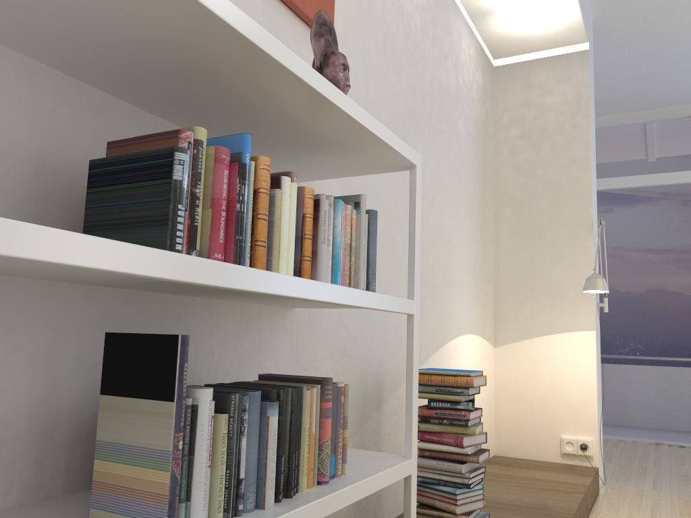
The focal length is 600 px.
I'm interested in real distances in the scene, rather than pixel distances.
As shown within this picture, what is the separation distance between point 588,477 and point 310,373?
2486 mm

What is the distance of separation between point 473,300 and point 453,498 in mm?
1881

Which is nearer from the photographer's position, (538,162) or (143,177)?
(143,177)

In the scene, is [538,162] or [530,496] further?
[538,162]

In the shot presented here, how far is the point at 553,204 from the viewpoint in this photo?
14.6 feet

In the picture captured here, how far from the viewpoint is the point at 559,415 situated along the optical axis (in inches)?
166

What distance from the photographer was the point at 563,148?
176 inches

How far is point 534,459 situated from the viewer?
4269 mm

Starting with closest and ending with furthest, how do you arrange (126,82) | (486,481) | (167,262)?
(167,262), (126,82), (486,481)

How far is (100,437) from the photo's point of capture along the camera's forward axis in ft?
3.53

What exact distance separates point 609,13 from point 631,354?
8.41 m

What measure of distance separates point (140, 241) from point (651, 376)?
24.9 feet

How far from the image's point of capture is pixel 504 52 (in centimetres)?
468

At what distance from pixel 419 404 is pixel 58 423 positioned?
2123 millimetres

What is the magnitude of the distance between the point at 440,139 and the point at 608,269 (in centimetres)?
923

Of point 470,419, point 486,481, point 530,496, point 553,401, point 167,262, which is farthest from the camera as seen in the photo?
point 553,401

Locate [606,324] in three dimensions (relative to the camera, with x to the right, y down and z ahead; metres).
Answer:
(4.98, 1.25, 11.39)

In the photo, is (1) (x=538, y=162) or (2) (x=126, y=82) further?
(1) (x=538, y=162)

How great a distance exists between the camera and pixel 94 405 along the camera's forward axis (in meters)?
1.32

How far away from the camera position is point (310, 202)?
141 centimetres

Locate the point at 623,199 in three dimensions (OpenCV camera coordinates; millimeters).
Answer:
(5494, -1165, 11811)

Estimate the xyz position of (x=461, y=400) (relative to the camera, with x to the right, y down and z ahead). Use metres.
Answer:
(0.46, 0.57, 2.38)

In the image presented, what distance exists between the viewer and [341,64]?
69.4 inches
